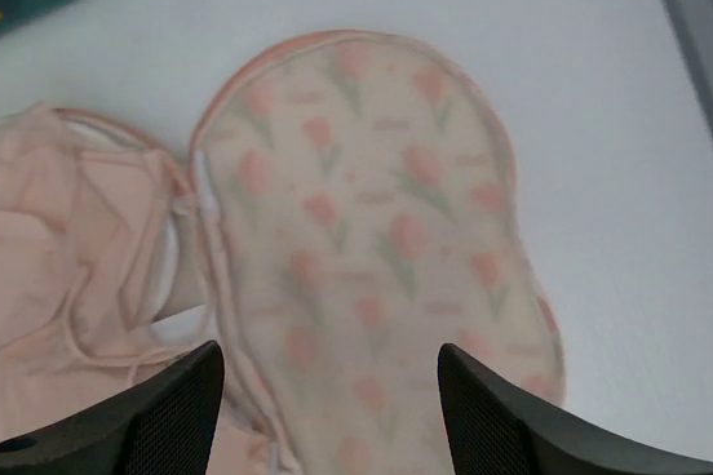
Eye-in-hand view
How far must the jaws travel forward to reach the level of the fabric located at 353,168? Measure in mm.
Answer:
183 millimeters
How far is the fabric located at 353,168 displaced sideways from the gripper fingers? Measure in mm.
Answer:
12 millimeters to the right
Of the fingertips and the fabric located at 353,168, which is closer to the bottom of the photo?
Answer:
the fingertips
